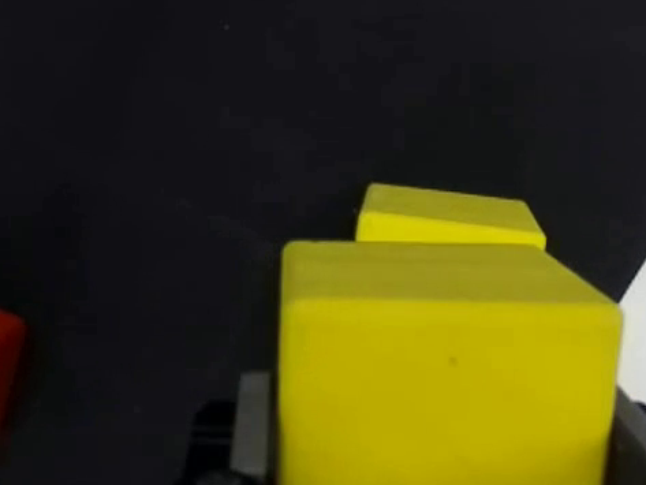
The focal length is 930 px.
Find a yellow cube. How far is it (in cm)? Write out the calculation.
Pixel: (448, 339)
Edges: (279, 419), (610, 426)
Span in the image = sqrt((610 - 279)**2 + (426 - 419)**2) = 331 px
Real span ~ 5.1 cm
Distance = focal length * real span / span in the image = 930 * 5.1 / 331 = 14.3 cm
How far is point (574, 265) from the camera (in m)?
0.294
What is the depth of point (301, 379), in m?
0.144
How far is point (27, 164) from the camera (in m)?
0.317
